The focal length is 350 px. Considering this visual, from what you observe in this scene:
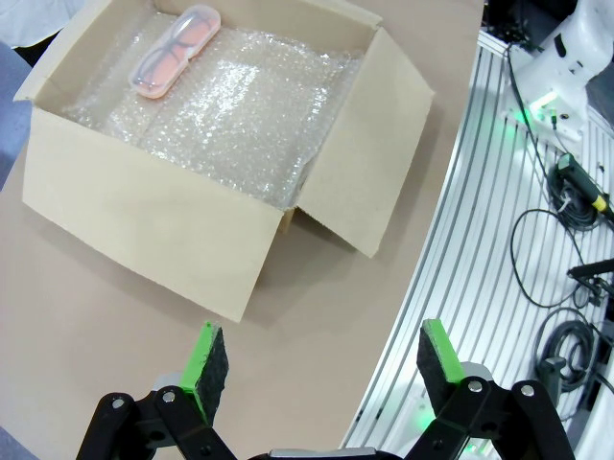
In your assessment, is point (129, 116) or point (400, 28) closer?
point (129, 116)

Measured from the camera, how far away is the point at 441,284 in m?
0.560

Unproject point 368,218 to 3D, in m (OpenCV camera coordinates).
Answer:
(0.064, -0.018, 0.357)

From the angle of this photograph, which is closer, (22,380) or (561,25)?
(22,380)

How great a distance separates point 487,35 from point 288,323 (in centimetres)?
82.6

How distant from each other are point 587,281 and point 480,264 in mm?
276

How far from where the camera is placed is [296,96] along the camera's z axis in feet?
1.406

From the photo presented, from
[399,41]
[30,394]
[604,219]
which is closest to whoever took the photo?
[30,394]

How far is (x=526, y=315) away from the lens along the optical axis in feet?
1.836

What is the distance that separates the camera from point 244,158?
409 mm

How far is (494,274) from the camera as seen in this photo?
569 mm

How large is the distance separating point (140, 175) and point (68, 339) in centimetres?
24.4

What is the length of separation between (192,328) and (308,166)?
224mm

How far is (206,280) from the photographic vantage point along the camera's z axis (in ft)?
1.108

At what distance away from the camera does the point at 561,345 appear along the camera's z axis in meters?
0.542

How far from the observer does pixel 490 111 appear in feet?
2.090

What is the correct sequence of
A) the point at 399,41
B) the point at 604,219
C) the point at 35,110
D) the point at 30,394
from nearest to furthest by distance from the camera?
the point at 35,110 < the point at 30,394 < the point at 399,41 < the point at 604,219

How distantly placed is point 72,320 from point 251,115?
35.2 centimetres

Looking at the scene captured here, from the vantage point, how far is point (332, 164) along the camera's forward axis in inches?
12.53

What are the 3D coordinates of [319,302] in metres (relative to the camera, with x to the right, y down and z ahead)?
(0.015, 0.077, 0.394)

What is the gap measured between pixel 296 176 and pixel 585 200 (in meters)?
0.674

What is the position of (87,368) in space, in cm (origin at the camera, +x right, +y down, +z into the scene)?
(-27.6, 16.8, 35.5)

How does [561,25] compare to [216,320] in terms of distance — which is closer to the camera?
[216,320]
